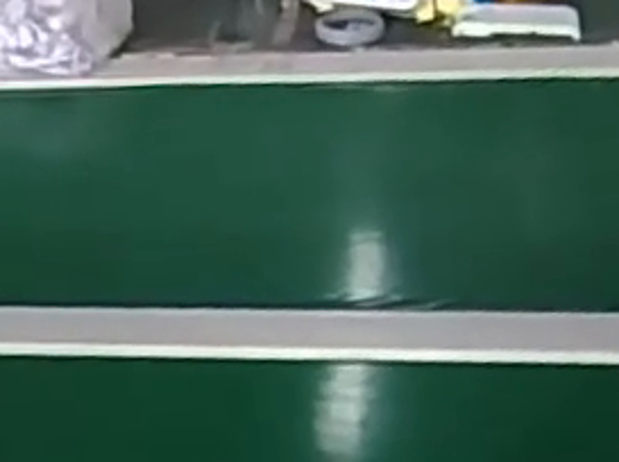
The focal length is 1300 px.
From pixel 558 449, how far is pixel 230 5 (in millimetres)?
546

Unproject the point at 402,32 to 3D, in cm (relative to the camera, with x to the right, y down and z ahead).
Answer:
(8.2, -17.7, 116.0)

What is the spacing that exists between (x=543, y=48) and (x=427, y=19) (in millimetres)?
110

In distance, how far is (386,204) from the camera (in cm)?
117.4

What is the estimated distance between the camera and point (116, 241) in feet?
3.848

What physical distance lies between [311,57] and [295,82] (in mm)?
30

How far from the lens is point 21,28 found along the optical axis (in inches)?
43.94

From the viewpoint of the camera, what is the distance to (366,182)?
116.9 centimetres

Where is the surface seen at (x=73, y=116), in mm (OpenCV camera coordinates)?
(-213, -104, 1162)

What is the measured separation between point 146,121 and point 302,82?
0.476ft

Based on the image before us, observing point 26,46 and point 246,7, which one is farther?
point 246,7

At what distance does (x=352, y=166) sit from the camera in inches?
45.82

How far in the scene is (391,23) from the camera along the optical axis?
46.09 inches

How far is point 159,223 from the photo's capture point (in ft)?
3.845

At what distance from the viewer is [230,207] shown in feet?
3.845

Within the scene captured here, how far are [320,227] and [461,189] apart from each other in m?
0.130

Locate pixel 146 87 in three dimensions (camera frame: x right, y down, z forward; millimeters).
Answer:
(-146, -129, 1153)

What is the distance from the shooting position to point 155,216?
1.170m

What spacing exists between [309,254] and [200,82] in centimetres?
18.4
